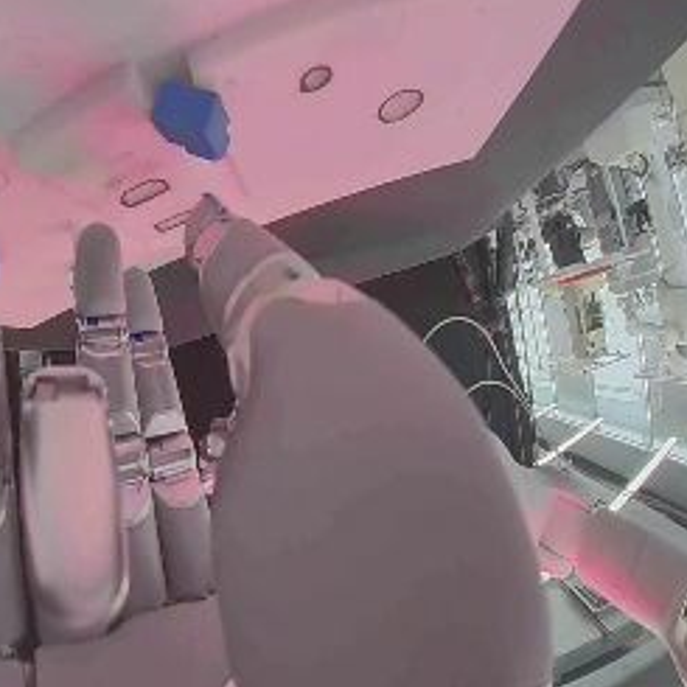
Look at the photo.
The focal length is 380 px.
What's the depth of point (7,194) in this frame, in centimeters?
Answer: Approx. 10.4 centimeters
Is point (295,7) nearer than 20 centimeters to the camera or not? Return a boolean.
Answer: True
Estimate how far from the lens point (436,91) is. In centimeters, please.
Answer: Approx. 15.6 centimeters
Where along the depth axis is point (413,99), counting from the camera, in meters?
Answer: Approx. 0.157 meters
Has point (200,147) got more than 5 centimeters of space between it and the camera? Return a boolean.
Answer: True
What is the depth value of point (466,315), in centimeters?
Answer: Approx. 70.1 centimeters
